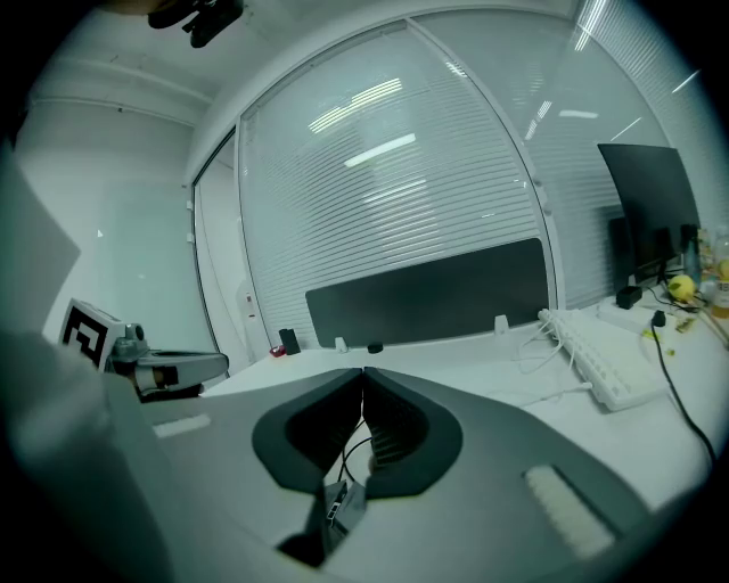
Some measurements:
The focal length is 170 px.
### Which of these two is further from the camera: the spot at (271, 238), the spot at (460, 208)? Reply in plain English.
For the spot at (271, 238) versus the spot at (460, 208), the deeper object is the spot at (271, 238).

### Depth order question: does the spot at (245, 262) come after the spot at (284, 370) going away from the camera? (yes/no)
Yes

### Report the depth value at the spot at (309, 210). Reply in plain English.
Looking through the camera, the spot at (309, 210) is about 62.1 cm away.

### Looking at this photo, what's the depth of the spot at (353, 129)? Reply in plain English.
The range from the camera to the spot at (353, 129) is 51.2 cm.

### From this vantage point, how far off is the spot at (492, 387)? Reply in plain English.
The range from the camera to the spot at (492, 387) is 24.6 cm.

